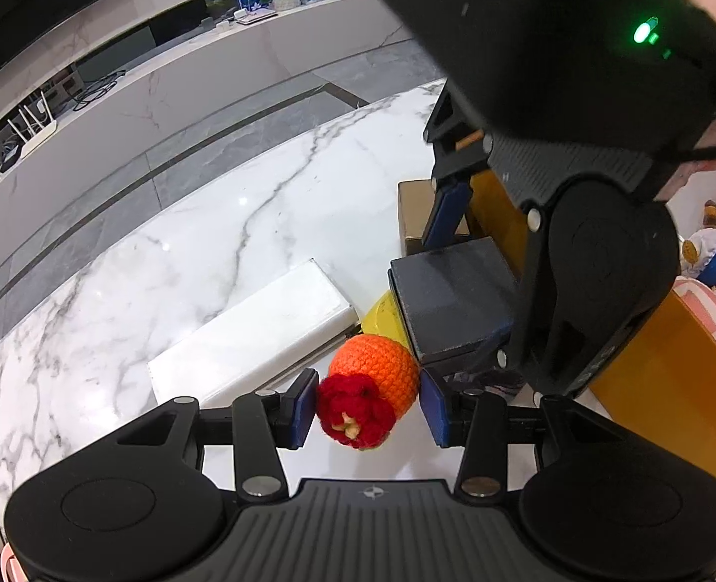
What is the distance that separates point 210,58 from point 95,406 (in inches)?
53.74

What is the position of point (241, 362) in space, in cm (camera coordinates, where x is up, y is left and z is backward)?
(-4.8, 7.9, -24.0)

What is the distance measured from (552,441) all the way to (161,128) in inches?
61.75

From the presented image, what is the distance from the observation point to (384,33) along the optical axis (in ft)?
4.73

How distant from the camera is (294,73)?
54.49 inches

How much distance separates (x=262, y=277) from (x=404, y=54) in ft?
5.09

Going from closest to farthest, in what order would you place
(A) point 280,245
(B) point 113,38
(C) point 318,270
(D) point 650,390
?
(D) point 650,390, (C) point 318,270, (A) point 280,245, (B) point 113,38

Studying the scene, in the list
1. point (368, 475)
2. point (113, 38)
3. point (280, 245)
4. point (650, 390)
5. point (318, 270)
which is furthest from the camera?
point (113, 38)

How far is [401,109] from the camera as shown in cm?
43.6

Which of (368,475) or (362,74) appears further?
(362,74)

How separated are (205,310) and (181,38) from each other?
1.55 meters

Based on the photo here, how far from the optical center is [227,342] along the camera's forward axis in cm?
24.8

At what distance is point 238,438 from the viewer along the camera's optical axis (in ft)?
0.26

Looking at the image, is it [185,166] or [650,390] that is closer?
[650,390]

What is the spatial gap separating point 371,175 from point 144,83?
1246 mm

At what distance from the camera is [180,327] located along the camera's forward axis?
0.29 m

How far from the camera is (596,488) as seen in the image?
52mm

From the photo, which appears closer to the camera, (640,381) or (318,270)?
(640,381)

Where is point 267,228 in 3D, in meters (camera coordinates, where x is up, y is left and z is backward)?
(0.059, 0.086, -0.345)

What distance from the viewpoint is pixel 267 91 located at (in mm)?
1352

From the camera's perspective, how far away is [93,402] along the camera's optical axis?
0.26m

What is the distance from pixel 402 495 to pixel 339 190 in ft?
1.09

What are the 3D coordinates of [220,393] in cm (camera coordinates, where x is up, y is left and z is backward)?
(-6.8, 9.3, -23.4)
